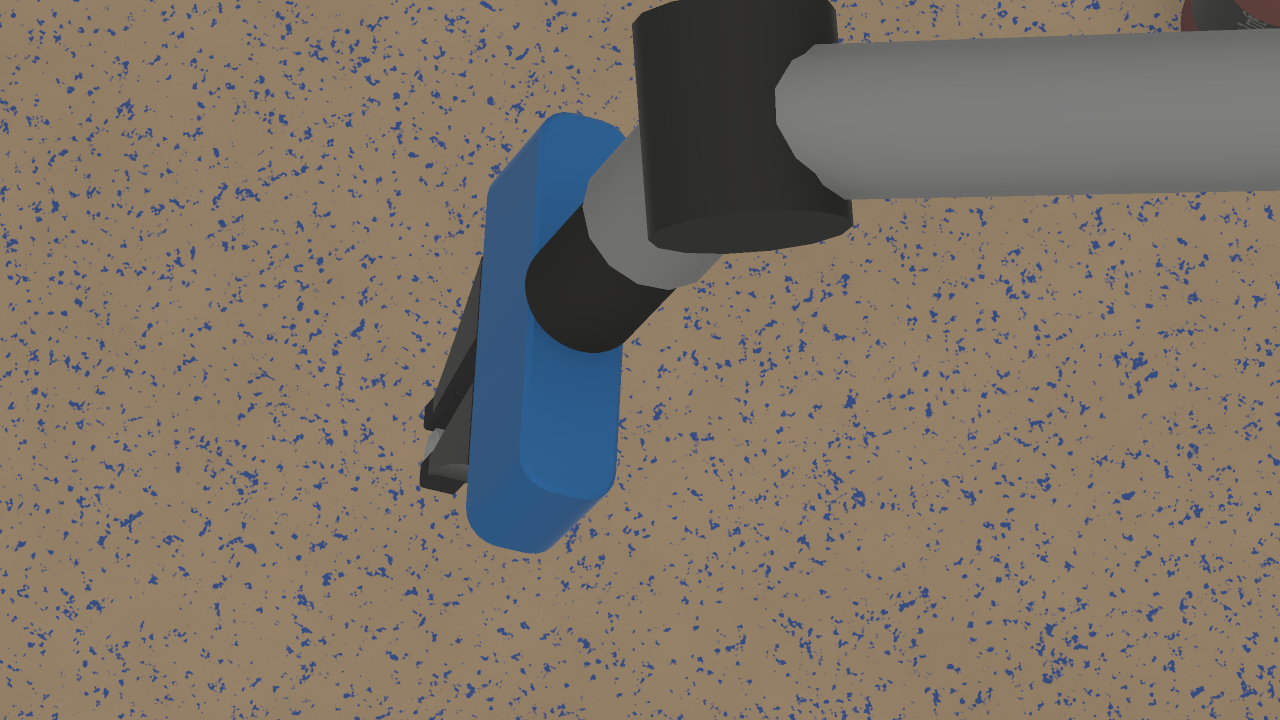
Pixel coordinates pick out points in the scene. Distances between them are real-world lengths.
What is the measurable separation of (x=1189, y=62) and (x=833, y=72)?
0.114 m

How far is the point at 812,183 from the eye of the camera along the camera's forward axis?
147.3 cm

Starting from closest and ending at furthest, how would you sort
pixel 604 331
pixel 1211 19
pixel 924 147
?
pixel 924 147
pixel 604 331
pixel 1211 19

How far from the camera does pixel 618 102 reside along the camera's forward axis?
186.6 centimetres

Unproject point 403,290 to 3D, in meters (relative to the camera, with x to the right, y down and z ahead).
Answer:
(-0.092, -0.027, 1.854)

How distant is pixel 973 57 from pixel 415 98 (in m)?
0.454

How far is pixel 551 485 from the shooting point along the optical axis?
1.576 meters

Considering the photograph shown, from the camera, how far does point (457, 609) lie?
6.010ft

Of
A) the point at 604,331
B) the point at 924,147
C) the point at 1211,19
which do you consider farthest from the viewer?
the point at 1211,19

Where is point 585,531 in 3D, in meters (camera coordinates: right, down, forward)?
(-0.021, 0.066, 1.837)

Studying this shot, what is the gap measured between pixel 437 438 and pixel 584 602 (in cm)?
14.8

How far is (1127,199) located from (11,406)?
0.440 m

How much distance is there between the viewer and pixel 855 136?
146.3 centimetres

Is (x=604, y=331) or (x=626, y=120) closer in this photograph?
(x=604, y=331)

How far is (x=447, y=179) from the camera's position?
6.106ft

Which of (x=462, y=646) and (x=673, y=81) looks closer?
(x=673, y=81)

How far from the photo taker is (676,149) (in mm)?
1478

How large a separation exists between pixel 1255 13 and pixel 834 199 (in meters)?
0.323

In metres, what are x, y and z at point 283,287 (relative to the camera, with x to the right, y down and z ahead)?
(-0.138, -0.028, 1.854)

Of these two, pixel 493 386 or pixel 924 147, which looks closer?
pixel 924 147

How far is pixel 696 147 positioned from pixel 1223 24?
377 mm

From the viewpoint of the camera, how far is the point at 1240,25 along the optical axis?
1.772 metres

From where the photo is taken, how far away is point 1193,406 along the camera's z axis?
72.58 inches
